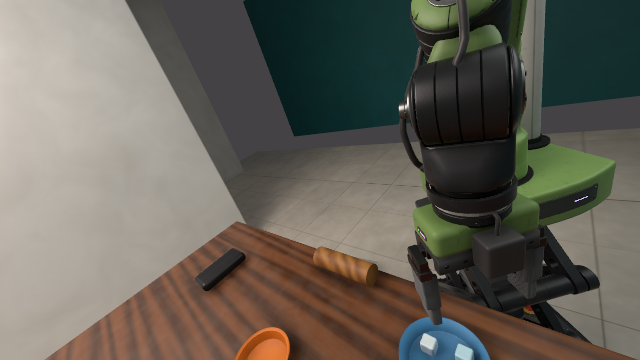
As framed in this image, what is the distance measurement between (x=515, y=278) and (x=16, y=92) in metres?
2.271

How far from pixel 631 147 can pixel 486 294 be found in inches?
95.97

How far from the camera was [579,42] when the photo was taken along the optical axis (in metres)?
2.559

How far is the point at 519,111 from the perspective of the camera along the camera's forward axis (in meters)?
0.156

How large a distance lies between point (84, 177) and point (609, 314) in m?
2.825

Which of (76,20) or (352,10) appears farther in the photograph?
(352,10)

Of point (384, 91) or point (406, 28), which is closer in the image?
point (406, 28)

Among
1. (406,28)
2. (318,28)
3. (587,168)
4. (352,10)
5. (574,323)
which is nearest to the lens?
(587,168)

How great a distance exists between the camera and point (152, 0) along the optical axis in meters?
3.644

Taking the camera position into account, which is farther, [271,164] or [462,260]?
[271,164]

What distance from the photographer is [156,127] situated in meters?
1.825

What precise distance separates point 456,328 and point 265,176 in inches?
152.00

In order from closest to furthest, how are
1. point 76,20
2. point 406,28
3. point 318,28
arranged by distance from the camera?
point 76,20 → point 406,28 → point 318,28

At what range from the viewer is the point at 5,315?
1357 mm

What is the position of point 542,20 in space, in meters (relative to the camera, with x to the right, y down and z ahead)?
(0.449, -0.322, 0.488)

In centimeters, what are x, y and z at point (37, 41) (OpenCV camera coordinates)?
(-162.4, -79.6, 139.2)

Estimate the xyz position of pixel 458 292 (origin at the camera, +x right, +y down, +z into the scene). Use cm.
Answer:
(36.2, 29.4, 63.3)

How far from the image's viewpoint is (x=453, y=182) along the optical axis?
194 millimetres

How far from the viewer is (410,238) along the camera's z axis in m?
1.742

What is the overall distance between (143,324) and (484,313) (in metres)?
0.922

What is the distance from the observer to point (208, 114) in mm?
4307

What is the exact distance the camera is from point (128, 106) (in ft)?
5.577

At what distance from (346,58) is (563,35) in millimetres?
2805
